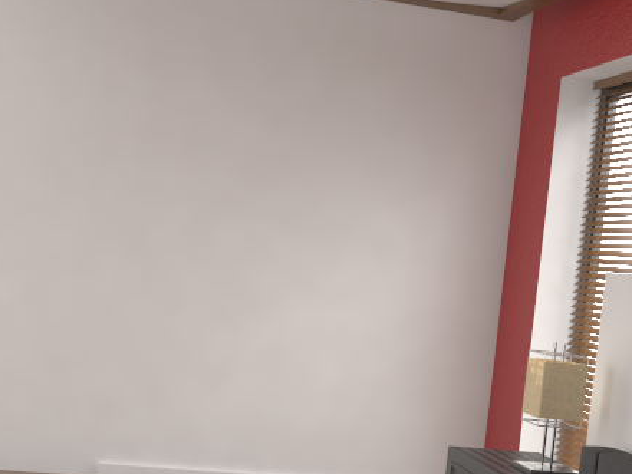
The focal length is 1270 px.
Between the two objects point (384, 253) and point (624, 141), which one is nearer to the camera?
point (624, 141)

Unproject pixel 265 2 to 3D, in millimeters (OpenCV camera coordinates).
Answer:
(-239, -1119, 6188)

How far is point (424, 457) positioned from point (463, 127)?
167cm

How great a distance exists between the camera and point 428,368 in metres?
6.34

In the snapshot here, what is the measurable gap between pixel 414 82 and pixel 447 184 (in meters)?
0.53

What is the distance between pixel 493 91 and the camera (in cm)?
640

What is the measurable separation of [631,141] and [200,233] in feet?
6.76

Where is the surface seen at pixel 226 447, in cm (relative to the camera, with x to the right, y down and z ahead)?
(-43, 102, 615)

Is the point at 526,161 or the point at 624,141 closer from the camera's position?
the point at 624,141

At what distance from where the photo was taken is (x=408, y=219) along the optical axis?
6.32m

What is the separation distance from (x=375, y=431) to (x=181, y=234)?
1.36 m

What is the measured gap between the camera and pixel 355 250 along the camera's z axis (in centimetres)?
627

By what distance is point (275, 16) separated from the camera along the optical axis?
20.3 feet

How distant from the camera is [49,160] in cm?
600

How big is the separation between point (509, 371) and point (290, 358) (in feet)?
3.51

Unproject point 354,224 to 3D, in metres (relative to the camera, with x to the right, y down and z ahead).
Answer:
(0.19, -0.06, 6.27)

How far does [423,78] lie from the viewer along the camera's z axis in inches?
249

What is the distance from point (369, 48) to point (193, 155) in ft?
3.33

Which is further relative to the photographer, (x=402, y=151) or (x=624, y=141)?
(x=402, y=151)

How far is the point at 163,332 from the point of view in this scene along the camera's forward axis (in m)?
6.10

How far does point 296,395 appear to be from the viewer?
20.4 ft
